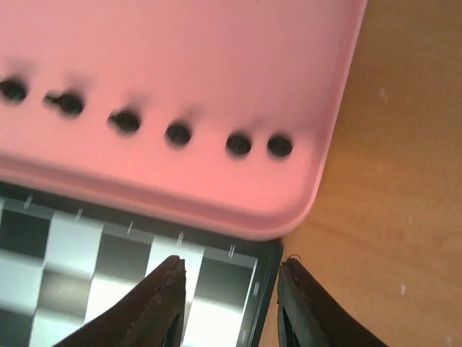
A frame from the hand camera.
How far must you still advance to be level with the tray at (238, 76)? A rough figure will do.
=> 4 inches
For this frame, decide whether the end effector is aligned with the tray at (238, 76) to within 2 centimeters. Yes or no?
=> No
